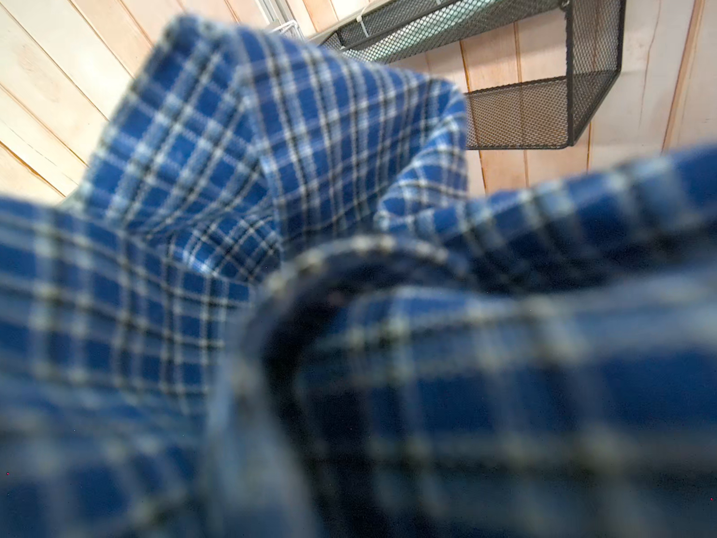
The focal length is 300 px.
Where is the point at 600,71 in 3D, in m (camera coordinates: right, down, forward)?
(0.229, -0.178, 0.321)

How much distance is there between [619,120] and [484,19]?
19.1cm

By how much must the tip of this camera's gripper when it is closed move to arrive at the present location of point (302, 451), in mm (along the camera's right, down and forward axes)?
(4, -17, -39)

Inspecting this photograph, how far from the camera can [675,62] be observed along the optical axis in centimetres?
33.1

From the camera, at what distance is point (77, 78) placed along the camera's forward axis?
0.400m

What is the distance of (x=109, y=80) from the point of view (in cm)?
43.0

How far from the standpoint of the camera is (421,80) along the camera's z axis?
0.083 meters

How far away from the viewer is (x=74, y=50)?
391mm

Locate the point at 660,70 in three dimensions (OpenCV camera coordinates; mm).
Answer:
(295, -185, 340)

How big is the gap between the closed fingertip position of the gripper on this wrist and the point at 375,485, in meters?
0.049

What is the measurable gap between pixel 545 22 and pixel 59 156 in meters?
0.669

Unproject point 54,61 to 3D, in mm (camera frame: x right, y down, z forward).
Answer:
(-444, -286, 376)

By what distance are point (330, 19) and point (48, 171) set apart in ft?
1.625

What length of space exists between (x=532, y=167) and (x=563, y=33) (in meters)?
0.167

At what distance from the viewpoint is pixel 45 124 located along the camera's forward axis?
382mm

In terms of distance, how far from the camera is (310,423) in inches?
2.21

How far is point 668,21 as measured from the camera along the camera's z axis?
31.4cm

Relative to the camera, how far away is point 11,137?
1.173 feet

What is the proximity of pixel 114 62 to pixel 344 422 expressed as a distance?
642 millimetres
